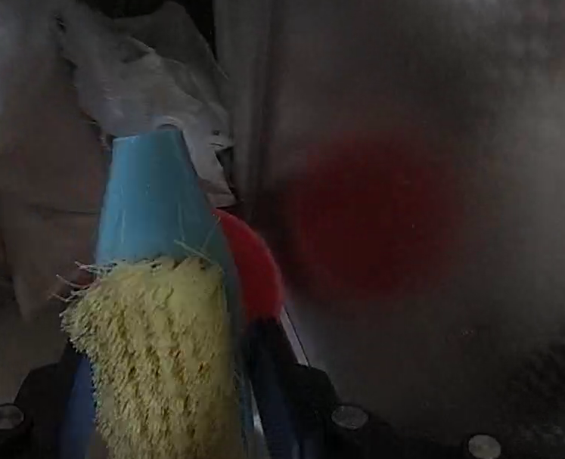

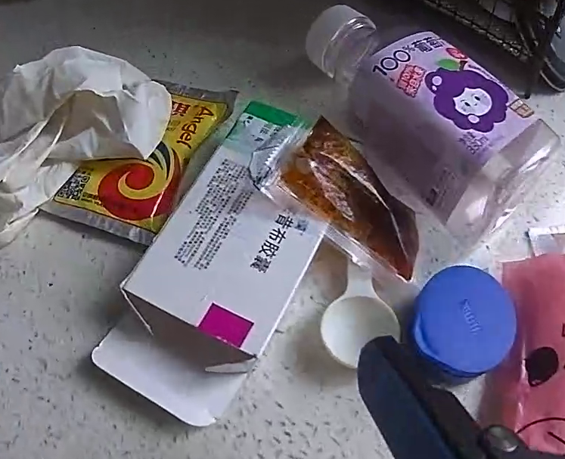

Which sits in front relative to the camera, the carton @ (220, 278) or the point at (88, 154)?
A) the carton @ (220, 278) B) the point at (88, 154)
A
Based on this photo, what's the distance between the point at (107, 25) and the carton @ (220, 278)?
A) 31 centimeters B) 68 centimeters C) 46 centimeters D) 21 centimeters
D
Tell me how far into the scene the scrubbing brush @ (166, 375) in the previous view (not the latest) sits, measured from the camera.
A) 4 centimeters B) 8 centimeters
B
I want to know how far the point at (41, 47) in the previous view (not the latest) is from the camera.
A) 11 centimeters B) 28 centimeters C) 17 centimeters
B
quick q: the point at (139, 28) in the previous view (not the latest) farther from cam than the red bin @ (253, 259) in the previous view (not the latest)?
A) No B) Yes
A
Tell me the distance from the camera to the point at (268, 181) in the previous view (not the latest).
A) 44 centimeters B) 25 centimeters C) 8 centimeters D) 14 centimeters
A
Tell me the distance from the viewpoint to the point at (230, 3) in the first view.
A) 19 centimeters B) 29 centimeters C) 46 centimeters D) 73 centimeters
B
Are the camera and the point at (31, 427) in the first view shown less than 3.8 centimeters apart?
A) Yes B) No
B
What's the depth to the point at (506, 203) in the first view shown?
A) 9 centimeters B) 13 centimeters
B
